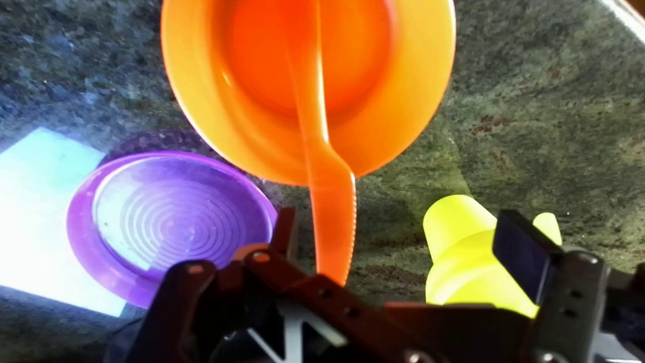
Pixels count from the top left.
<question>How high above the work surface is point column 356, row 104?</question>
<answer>roughly 3.5 inches</answer>
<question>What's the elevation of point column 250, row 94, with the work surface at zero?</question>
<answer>roughly 3.6 inches</answer>
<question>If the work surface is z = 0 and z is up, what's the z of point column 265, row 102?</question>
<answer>roughly 3.6 inches</answer>
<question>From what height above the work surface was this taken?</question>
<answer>roughly 11.3 inches</answer>
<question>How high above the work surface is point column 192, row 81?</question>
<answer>roughly 4.7 inches</answer>
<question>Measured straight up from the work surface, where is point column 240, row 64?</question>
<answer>roughly 3.5 inches</answer>
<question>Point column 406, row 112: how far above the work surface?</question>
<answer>roughly 4.6 inches</answer>
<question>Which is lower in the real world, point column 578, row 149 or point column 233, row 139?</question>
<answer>point column 578, row 149</answer>
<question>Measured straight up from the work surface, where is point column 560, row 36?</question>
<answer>roughly 0.0 inches</answer>
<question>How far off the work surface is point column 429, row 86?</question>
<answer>roughly 4.7 inches</answer>
